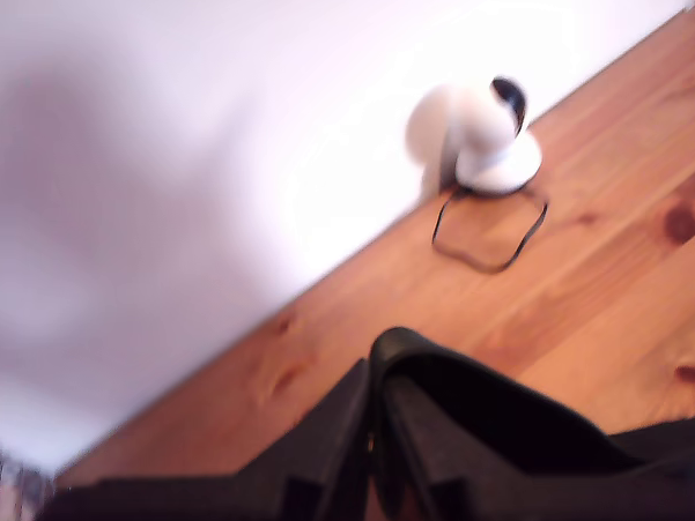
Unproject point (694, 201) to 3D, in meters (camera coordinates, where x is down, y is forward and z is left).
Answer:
(-0.052, 0.450, -0.302)

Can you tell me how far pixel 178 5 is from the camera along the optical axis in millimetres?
407

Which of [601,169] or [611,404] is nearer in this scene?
[611,404]

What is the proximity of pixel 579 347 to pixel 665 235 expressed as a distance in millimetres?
131

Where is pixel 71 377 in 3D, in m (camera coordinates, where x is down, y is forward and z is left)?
(0.116, 0.528, 0.273)

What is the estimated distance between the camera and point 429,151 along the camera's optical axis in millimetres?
590

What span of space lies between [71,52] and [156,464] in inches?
14.53

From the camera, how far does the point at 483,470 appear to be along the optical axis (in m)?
0.078

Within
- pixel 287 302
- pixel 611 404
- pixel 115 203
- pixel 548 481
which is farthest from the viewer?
pixel 287 302

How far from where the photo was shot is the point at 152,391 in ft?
1.890

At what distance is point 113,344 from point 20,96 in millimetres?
249

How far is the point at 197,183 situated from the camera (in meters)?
0.484

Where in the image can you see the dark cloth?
[501, 416]

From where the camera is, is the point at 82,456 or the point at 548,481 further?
the point at 82,456

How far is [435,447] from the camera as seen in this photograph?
8.6 centimetres

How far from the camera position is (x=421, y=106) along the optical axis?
1.822 feet

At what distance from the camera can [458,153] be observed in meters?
0.600

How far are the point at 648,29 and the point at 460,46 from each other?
0.945ft
